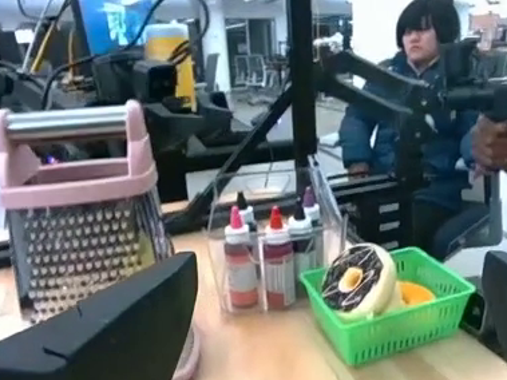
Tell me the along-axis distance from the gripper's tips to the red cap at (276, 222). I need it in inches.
The red cap at (276, 222): 14.0 inches.
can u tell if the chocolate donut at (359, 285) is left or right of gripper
Right, as far as I can tell.
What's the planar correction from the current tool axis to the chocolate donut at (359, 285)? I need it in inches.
Shift 1.6 inches to the right and 6.7 inches down.
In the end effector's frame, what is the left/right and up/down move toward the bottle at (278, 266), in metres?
The alignment correction needed for the bottle at (278, 266) in the end effector's frame is 0.042 metres to the left and 0.199 metres down.
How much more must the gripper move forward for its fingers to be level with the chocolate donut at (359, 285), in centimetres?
That'd be 26.3 centimetres.
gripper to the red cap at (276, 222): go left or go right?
That's left.
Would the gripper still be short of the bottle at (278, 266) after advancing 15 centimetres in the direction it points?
yes
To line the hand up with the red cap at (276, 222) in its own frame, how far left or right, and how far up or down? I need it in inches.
To center the red cap at (276, 222) on the tool axis, the gripper moves 1.7 inches to the left and 5.8 inches down.
